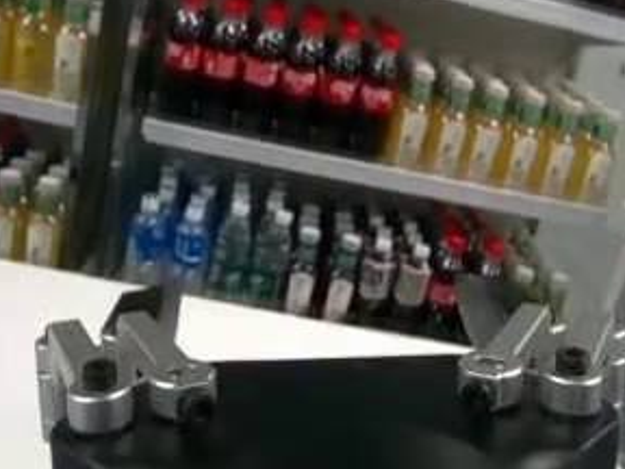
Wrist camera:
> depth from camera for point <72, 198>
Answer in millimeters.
~1208 mm.
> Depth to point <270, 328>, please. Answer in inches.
~19.6 in.
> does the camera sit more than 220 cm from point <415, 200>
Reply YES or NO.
NO.
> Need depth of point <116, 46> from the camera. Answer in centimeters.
~112.4 cm.
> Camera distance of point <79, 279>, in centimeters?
~49.8 cm.
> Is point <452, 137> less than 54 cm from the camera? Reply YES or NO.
NO.
